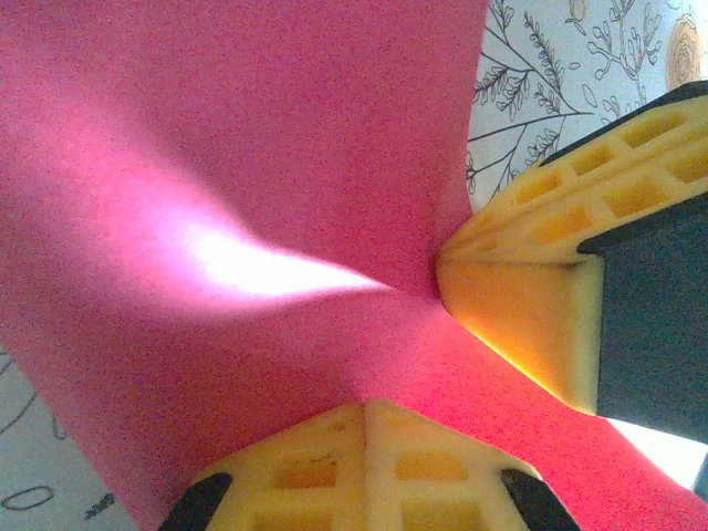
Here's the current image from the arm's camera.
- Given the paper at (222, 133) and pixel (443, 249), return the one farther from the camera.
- Pixel (443, 249)
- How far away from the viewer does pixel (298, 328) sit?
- ~8.0 centimetres
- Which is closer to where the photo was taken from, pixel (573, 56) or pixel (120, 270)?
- Pixel (120, 270)
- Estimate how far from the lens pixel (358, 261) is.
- ~8.7 centimetres
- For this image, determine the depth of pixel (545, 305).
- ~7.6 centimetres
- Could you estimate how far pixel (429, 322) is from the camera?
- ~10.3 centimetres
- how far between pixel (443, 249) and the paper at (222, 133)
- ~5.5 centimetres
